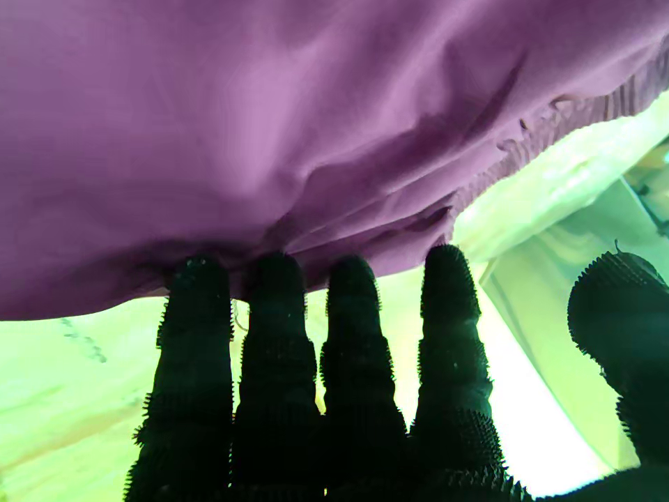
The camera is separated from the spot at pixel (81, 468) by 26.0cm.
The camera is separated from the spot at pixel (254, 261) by 12.9cm.
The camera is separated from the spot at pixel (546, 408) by 49.9cm.
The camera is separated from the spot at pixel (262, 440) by 8.2cm.
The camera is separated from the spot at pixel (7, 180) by 8.4cm.
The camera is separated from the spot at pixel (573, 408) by 51.0cm.
